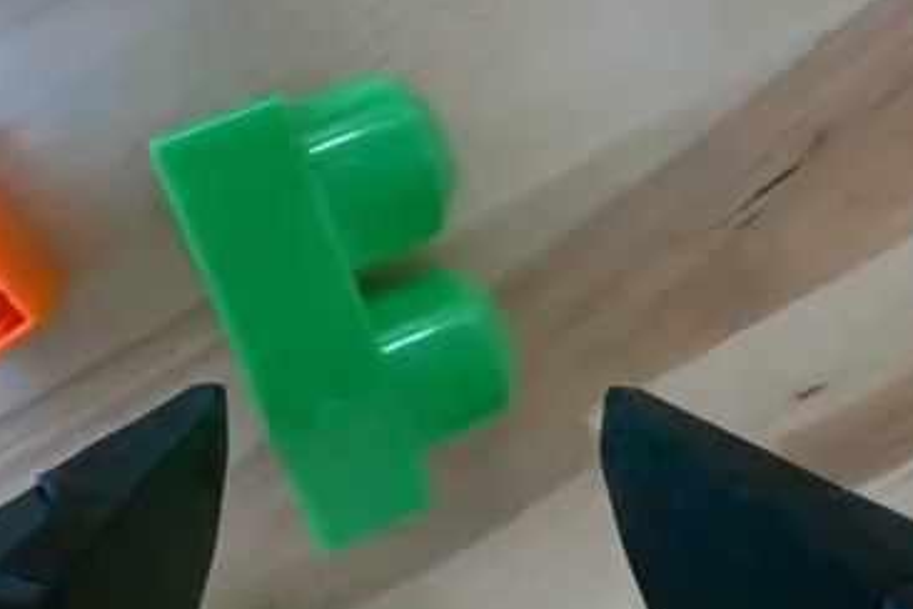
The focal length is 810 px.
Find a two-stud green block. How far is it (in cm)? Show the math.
Position in the image: (308, 180)
Endpoints: (276, 97), (426, 451)
Size in pixels = √((426 − 276)² + (451 − 97)²) = 384 px
True size ≈ 5.6 cm
Distance from the camera = focal length × true size / size in pixels = 810 × 5.6 / 384 = 11.8 cm
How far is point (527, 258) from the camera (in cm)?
14.0
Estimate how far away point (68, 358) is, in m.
0.137
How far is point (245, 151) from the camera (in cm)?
10.6
